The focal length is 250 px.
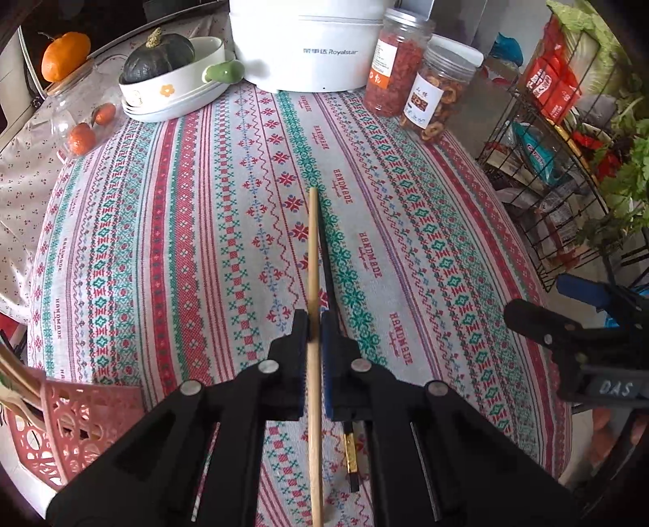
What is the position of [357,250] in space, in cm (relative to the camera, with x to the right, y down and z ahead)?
(3.4, -0.4, 19.4)

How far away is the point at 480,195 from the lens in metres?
0.232

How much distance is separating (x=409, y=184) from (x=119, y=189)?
0.305 metres

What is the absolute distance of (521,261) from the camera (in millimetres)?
195

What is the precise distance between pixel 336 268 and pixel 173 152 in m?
0.214

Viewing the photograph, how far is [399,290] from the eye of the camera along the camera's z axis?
0.597 ft

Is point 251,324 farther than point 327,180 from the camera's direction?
No

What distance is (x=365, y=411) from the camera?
0.220 ft

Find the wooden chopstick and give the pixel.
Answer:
(313, 260)

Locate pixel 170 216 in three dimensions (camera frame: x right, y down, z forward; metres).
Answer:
(-0.127, -0.035, 0.194)

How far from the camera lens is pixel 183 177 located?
0.696 ft

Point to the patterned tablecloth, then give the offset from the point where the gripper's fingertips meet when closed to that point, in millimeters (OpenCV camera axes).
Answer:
(183,227), offset (-110, -58, 60)

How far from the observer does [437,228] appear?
208 mm

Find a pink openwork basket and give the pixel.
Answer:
(81, 418)

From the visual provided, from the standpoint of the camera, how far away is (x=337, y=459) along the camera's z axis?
0.126 m

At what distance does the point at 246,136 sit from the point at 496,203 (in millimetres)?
293

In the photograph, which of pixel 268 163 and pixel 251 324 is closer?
pixel 251 324

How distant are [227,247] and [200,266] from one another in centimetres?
2.6

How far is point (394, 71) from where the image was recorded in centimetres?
21.4

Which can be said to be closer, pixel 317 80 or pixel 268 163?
pixel 268 163
